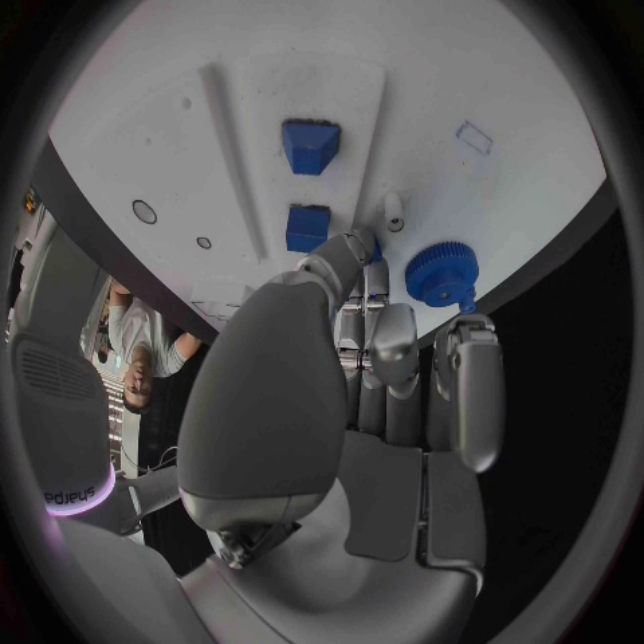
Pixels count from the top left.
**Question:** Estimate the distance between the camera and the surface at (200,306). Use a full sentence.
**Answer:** In this image, the depth of the surface at (200,306) is roughly 18.2 cm.

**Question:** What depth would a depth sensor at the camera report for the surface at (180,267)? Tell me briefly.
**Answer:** The camera depth at the surface at (180,267) is 15.5 cm.

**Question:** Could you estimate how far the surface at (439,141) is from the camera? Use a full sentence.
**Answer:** Measured from the camera, the surface at (439,141) is 5.6 cm away.

